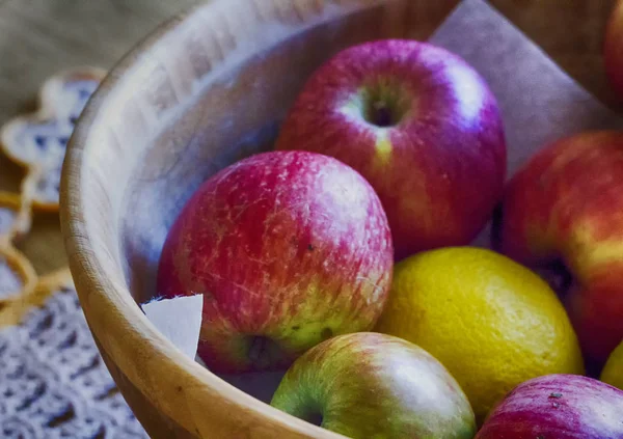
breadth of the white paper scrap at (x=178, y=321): 1.7 cm
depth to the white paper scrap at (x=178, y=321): 32.0 cm
